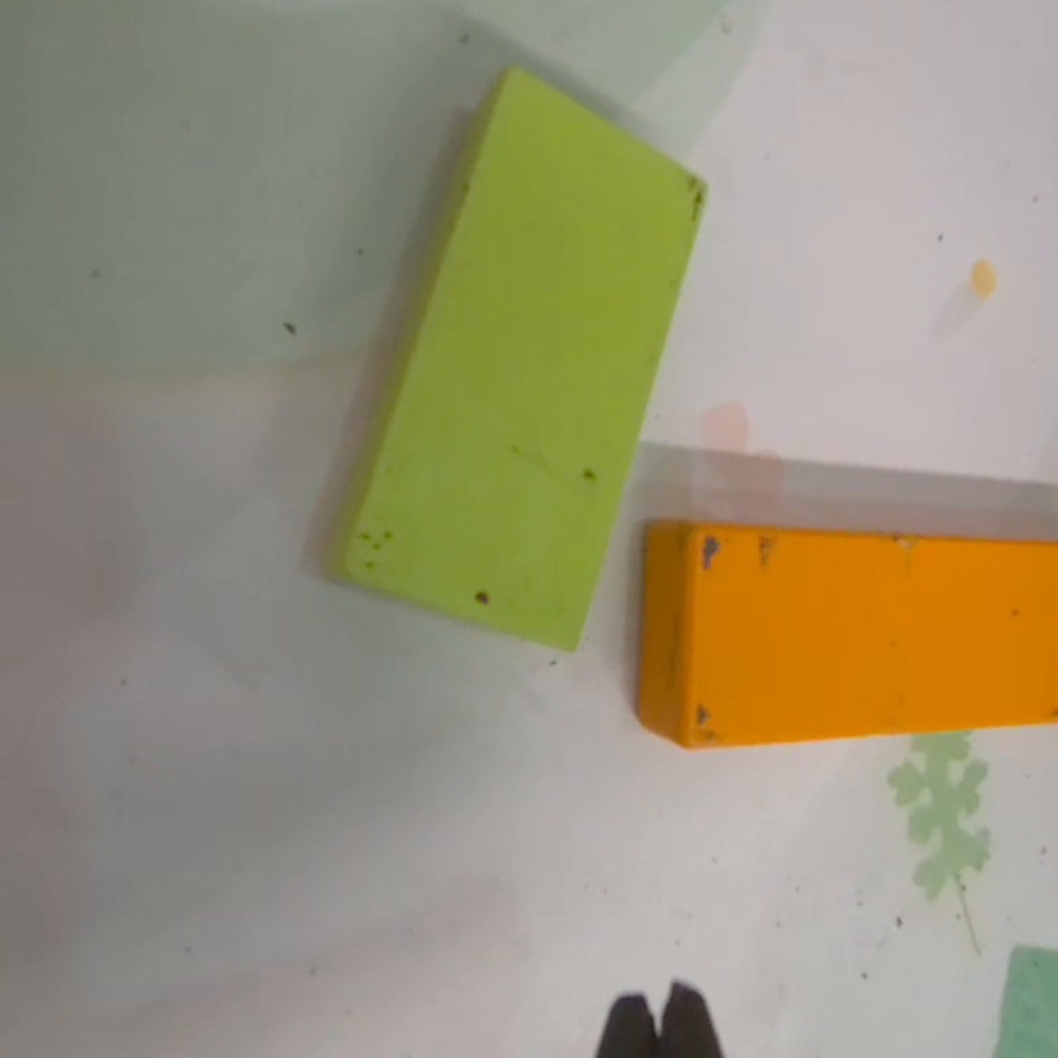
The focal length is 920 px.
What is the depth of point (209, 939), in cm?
10.6
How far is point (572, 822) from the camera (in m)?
0.126
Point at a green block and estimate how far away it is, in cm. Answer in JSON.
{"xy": [519, 363], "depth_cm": 11.0}
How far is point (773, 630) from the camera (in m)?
0.126
